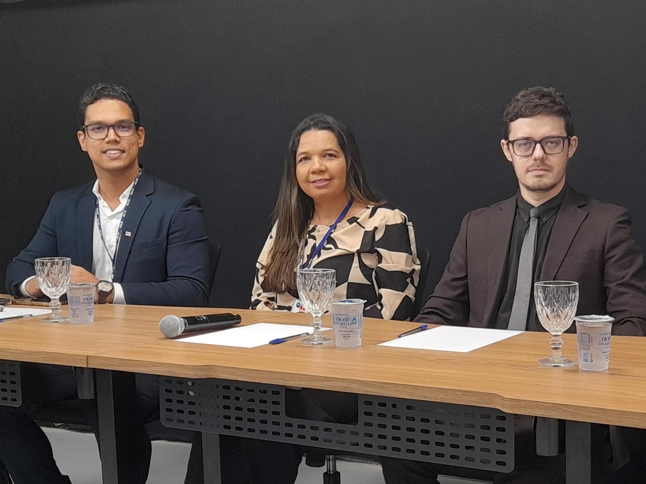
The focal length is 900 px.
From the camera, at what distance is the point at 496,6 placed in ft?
11.3

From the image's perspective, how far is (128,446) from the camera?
222cm

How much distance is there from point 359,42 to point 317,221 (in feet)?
3.65

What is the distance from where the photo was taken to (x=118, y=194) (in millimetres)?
3373

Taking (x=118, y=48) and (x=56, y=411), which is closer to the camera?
(x=56, y=411)

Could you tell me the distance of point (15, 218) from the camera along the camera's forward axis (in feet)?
15.4

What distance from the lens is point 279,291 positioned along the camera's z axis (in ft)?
9.42

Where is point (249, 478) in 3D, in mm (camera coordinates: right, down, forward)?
(-210, 673, 2583)

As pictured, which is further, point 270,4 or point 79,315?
point 270,4

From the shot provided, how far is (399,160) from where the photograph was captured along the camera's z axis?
3.73 metres

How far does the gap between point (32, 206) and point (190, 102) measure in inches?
42.2

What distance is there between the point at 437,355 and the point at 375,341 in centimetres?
23

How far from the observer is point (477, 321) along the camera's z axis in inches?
108

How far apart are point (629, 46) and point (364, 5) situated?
3.61ft

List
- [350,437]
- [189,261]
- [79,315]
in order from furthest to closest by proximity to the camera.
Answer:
1. [189,261]
2. [79,315]
3. [350,437]

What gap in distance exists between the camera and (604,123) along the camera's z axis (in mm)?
3273

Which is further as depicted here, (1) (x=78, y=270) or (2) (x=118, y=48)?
(2) (x=118, y=48)

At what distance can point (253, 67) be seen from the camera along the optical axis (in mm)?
4028

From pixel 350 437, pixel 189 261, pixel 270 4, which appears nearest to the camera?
pixel 350 437

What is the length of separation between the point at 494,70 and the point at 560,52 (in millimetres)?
264

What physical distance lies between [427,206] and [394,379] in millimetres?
2133

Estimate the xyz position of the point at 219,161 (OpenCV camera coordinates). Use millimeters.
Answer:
(-477, -370, 4160)

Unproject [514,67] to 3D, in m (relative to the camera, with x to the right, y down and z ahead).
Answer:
(0.73, -0.67, 3.43)
